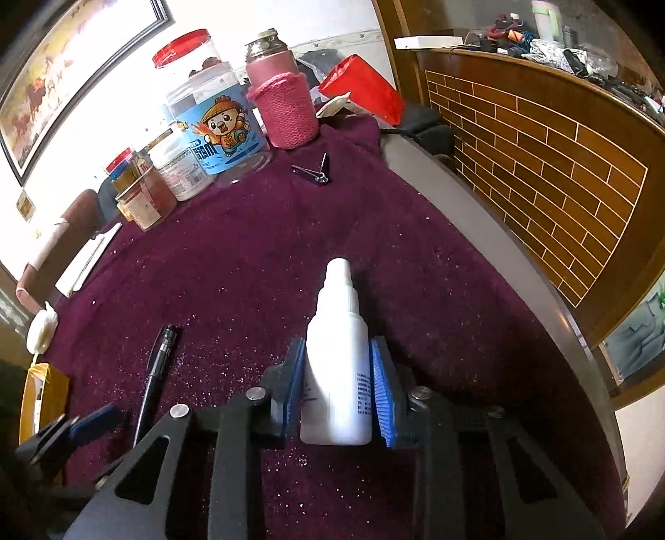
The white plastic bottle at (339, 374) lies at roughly 3.8 in from the camera.
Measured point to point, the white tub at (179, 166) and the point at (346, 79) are 28.5 in apart.
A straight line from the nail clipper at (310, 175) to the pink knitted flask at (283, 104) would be 5.1 in long.
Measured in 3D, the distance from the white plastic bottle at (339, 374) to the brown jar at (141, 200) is 15.1 in.
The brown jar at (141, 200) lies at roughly 11.4 in from the camera.
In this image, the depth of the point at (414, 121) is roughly 31.2 in.
